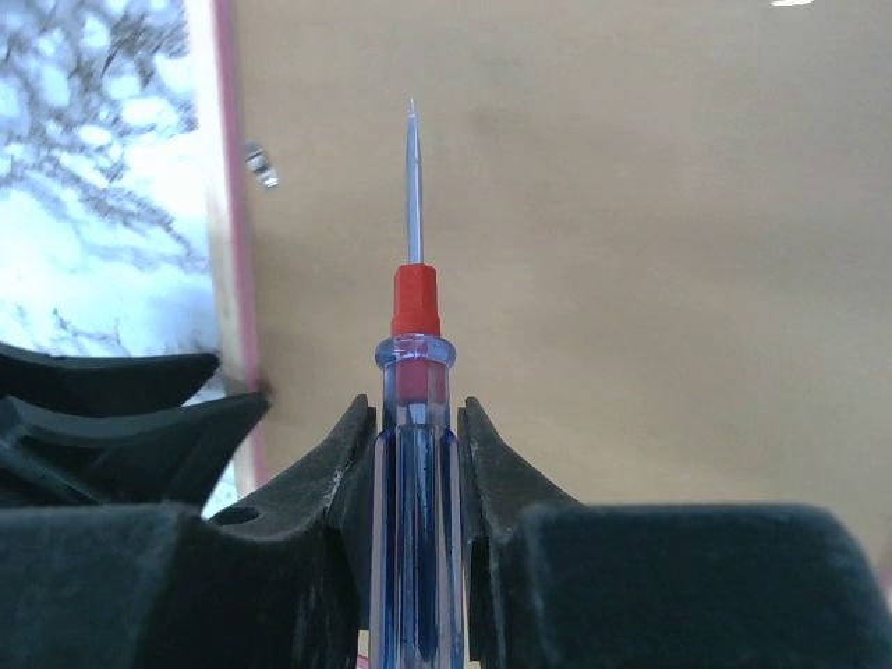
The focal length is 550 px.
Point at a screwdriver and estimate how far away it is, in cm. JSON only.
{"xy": [416, 616], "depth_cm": 10.6}
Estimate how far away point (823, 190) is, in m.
0.181
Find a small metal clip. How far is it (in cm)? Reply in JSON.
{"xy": [258, 163], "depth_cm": 24.9}
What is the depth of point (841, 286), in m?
0.190
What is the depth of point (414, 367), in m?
0.133
